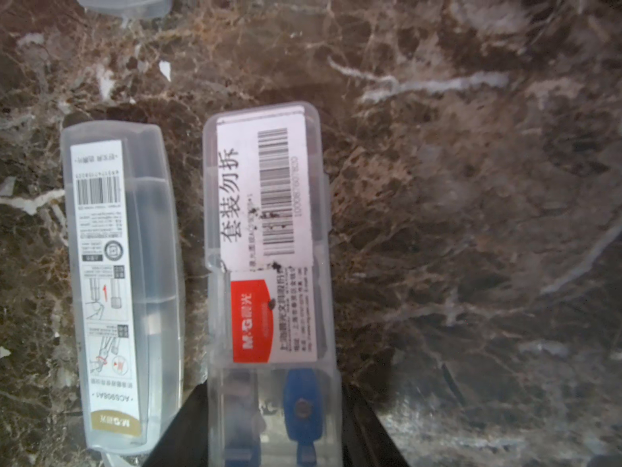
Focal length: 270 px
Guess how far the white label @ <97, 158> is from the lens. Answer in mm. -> ~104 mm
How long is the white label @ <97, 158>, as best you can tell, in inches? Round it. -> ~4 in
